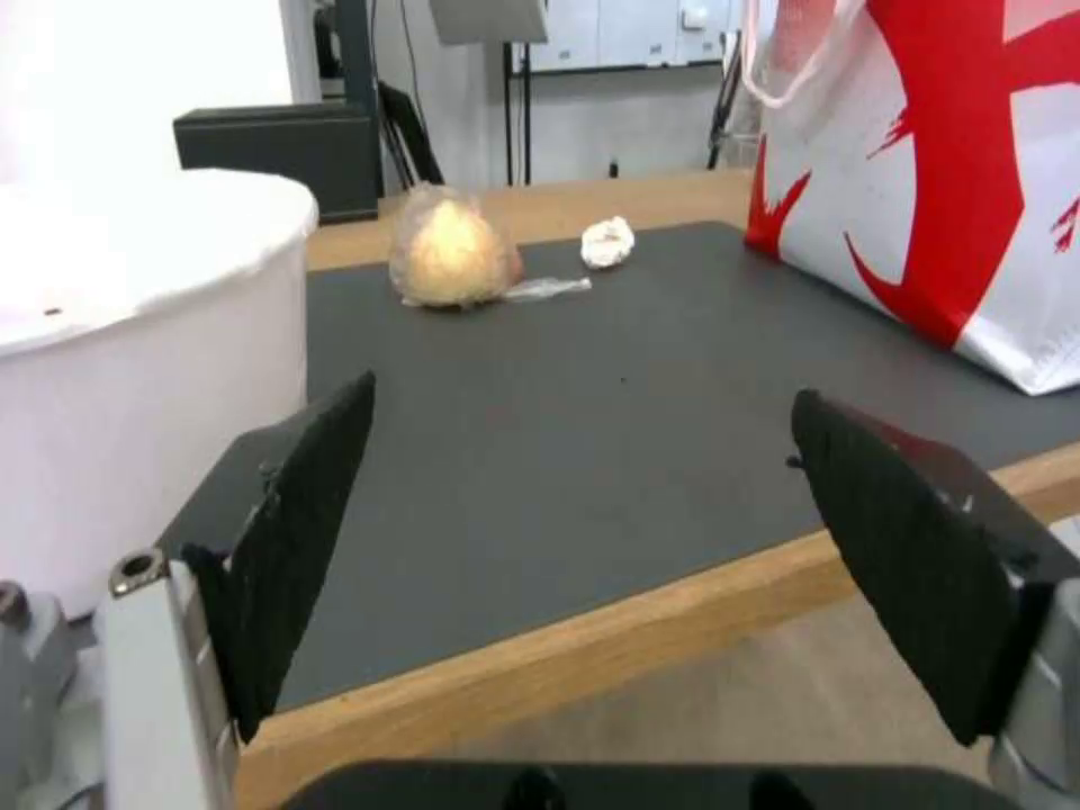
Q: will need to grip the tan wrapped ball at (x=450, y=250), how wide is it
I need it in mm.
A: 99
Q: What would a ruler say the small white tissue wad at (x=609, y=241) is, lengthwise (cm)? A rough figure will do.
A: 5
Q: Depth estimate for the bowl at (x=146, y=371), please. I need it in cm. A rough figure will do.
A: 18
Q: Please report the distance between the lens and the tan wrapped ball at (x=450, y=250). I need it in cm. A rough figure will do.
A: 41
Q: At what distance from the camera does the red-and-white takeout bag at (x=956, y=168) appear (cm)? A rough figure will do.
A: 32
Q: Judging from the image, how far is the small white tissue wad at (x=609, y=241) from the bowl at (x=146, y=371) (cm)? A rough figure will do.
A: 40
